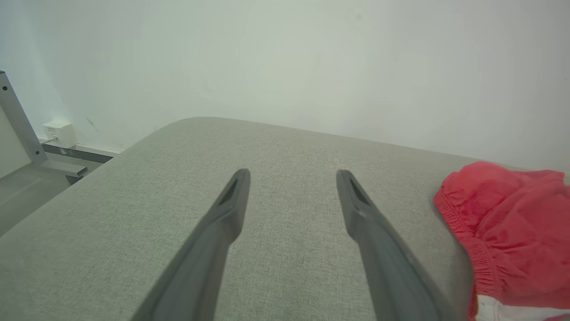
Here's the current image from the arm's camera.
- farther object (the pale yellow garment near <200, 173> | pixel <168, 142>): pale yellow garment not visible
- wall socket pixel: <60, 132>
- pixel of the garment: <512, 236>
